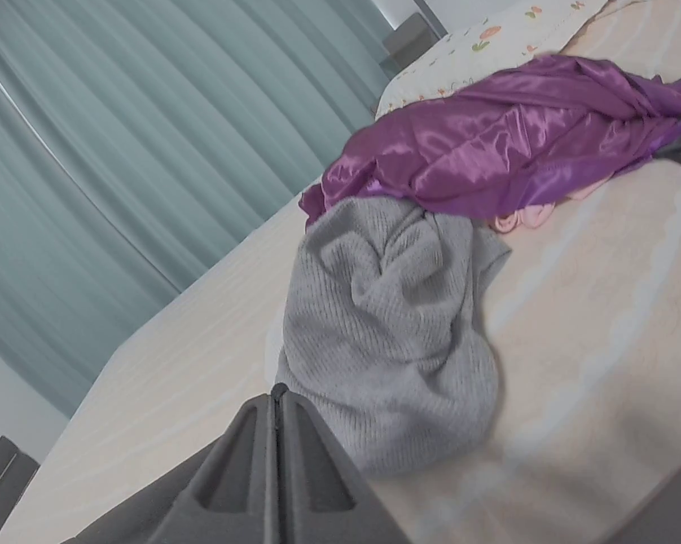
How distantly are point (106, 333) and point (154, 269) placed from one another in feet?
1.969

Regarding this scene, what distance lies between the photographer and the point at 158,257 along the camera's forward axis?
51.40 inches

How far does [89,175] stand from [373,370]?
1.621m

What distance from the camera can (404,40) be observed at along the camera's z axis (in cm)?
108.0

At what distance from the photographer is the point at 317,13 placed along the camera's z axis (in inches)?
42.69

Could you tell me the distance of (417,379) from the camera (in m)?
0.143

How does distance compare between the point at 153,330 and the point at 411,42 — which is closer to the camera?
the point at 153,330

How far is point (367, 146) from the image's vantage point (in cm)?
24.8

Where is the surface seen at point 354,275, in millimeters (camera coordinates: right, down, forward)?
(8, 2, 173)

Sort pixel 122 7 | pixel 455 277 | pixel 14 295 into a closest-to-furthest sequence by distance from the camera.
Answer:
pixel 455 277
pixel 122 7
pixel 14 295

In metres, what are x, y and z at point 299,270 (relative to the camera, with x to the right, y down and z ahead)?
(-0.025, -0.001, 0.181)

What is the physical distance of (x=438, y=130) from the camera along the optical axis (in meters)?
0.241

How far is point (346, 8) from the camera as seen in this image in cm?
111.2

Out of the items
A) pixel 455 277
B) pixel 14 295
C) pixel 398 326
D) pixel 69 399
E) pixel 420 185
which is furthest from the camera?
pixel 69 399

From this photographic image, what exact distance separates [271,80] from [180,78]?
1.384 ft

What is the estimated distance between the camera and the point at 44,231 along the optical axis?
1.092m

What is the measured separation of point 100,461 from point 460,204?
649 mm

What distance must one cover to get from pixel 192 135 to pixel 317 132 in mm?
592

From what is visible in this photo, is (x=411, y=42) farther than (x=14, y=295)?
No

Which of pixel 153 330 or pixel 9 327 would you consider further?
pixel 9 327

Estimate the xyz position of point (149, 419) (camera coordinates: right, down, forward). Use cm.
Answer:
(-29.9, 25.2, 38.7)

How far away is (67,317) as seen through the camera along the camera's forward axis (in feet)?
4.307

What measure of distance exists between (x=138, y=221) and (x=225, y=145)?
592mm
